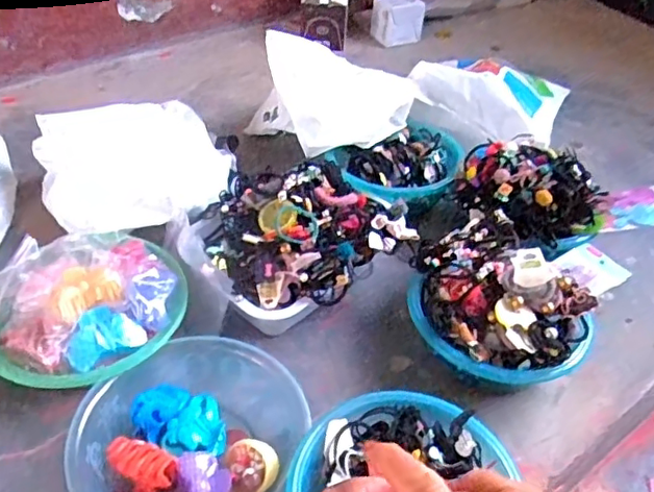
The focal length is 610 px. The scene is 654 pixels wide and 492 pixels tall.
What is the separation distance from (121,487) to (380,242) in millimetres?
418

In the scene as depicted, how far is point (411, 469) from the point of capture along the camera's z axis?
298 millimetres

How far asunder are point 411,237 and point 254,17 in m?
0.975

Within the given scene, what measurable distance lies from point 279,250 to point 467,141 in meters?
0.485

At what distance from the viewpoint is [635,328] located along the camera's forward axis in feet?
2.897

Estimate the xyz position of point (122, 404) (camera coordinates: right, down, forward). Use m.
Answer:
(-0.226, 0.175, 0.672)

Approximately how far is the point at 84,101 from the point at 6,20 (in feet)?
0.703

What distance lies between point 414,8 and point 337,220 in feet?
2.937

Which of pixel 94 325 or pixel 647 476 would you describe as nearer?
pixel 94 325

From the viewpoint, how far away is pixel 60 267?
750mm

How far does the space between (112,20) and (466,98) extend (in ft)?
2.632

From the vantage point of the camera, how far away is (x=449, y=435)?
63.6 cm

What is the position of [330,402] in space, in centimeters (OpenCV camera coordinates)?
(0.5, 20.6, 80.0)

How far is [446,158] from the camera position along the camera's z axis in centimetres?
101.6

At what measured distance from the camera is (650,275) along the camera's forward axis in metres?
0.972

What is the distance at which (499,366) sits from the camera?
0.726 metres

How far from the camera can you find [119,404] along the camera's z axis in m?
0.670

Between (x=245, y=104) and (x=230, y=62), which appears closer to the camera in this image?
(x=245, y=104)

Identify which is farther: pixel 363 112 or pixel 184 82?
pixel 184 82

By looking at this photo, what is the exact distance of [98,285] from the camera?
2.290ft

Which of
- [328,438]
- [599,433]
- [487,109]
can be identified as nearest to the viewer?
[328,438]

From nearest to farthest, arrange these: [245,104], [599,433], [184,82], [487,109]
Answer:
[599,433] < [487,109] < [245,104] < [184,82]

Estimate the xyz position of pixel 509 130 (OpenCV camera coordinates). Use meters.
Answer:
(0.322, -0.203, 1.073)
